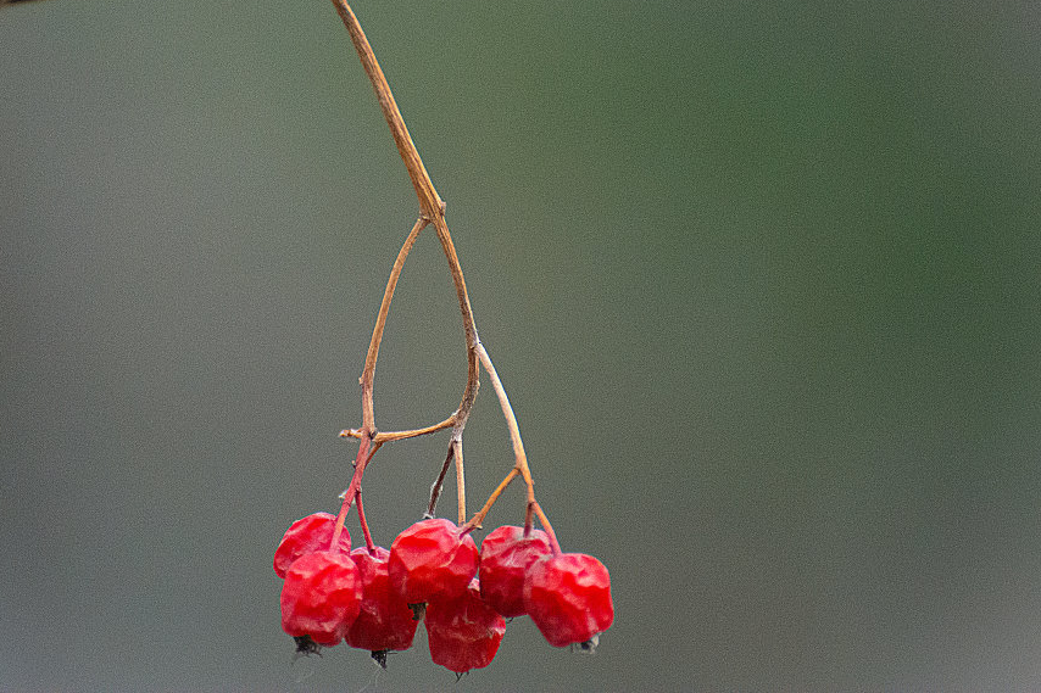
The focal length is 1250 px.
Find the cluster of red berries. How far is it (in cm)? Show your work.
Position in the image: (434, 590)
Opposite edges: (285, 583), (610, 598)
Apparent size = sqrt((610 - 285)^2 + (598 - 583)^2) = 325 px
Actual size: about 3.1 cm
Distance = focal length * actual size / apparent size = 1250 * 3.1 / 325 = 11.9 cm
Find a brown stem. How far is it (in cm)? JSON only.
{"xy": [402, 145], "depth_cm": 11.6}
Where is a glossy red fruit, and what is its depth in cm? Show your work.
Position in the image: (379, 609)
Opposite edges: (365, 548), (383, 664)
Apparent size = sqrt((383 - 365)^2 + (664 - 548)^2) = 117 px
Actual size: about 1.2 cm
Distance = focal length * actual size / apparent size = 1250 * 1.2 / 117 = 12.8 cm
